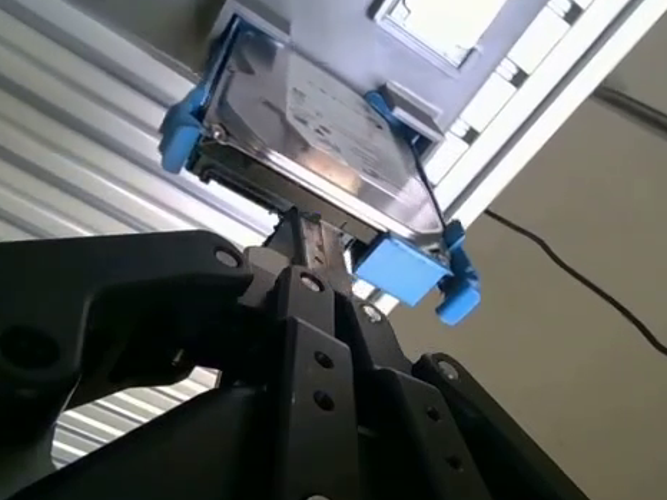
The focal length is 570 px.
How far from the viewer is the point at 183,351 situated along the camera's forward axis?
10.9 cm

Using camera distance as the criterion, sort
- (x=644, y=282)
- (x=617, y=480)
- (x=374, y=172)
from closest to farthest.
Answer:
(x=374, y=172) < (x=644, y=282) < (x=617, y=480)

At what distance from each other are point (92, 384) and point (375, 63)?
0.26m

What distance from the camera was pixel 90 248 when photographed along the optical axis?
91 millimetres

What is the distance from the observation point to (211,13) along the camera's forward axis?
0.30 metres

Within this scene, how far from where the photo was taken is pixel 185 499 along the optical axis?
0.217 ft

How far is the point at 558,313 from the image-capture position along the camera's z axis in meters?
1.50

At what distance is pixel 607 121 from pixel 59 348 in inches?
52.91

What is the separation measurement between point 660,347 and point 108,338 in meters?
1.79

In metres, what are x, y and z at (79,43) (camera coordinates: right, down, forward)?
(-0.139, -0.113, 0.302)

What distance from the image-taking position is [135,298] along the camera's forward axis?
0.09m

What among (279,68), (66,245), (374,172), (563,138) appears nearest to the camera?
(66,245)

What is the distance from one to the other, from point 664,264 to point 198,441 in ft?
5.28

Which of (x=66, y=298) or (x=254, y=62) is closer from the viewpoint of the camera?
(x=66, y=298)

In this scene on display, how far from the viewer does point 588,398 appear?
5.570 ft

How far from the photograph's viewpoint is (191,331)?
0.353ft

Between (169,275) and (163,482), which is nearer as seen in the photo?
(163,482)

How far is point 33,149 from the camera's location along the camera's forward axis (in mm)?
330

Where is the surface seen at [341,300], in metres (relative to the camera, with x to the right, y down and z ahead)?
(0.002, 0.011, 0.130)

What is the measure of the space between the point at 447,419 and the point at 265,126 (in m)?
0.12

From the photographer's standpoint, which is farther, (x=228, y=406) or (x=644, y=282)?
(x=644, y=282)

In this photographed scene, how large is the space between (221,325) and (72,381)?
0.142 ft

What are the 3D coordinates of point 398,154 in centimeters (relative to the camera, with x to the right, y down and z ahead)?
(2.9, -4.4, 26.3)
